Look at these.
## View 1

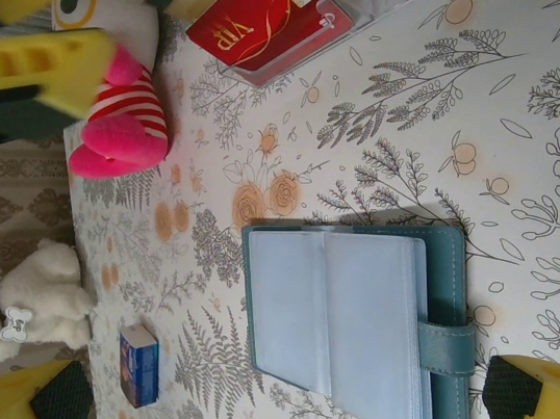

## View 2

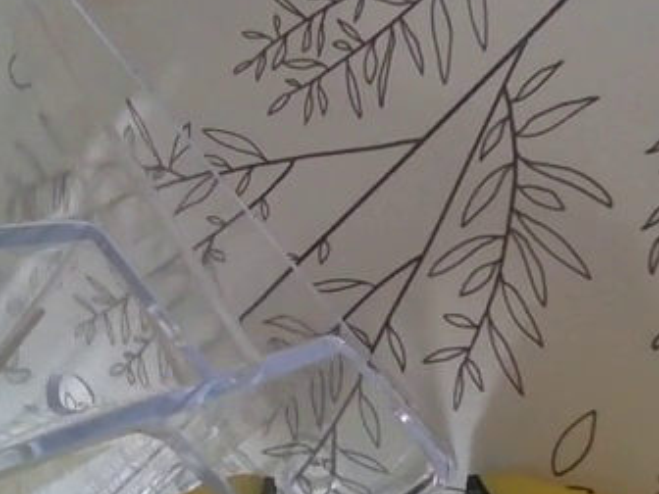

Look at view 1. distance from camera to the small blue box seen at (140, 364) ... 0.43 m
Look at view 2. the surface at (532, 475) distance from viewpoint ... 0.09 m
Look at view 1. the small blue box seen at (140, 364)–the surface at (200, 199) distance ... 0.21 m
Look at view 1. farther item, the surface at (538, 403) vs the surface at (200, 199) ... The surface at (200, 199)
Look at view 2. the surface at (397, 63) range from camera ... 0.08 m
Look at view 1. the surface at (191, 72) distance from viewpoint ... 0.35 m
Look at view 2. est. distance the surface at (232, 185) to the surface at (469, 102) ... 0.03 m
